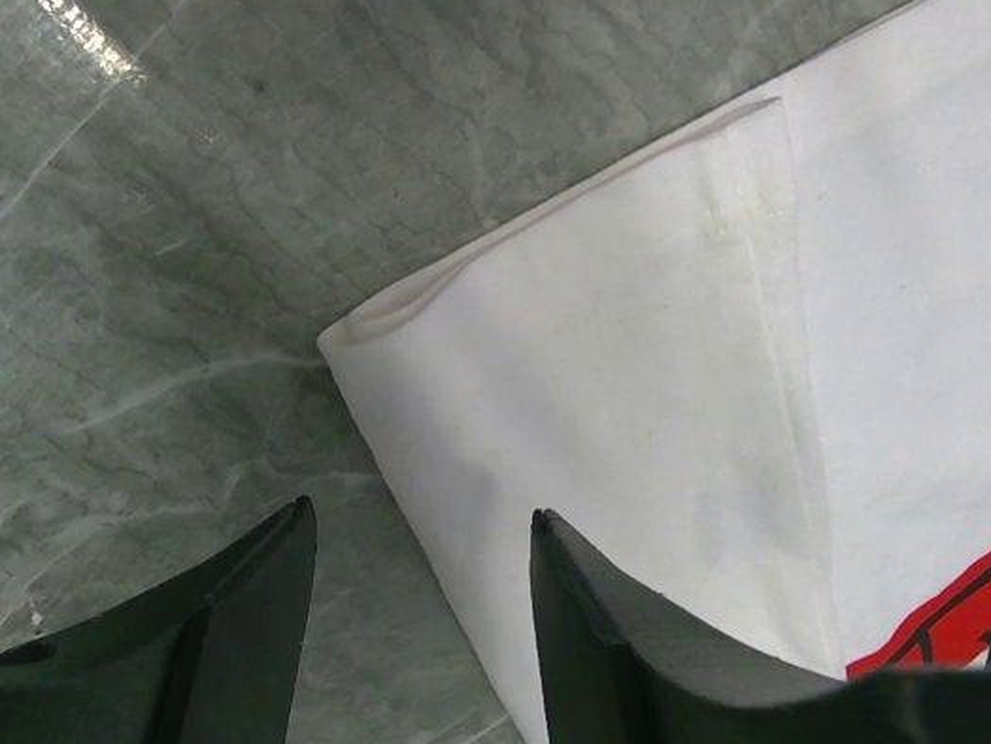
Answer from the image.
Teleop check — nudging the hand 12 cm forward, would it still be short of the white cloth at (642,374)? (yes/no)
No.
How far left/right must the TCP travel to sit in line with the white cloth at (642,374)?
5.8 cm to the right.
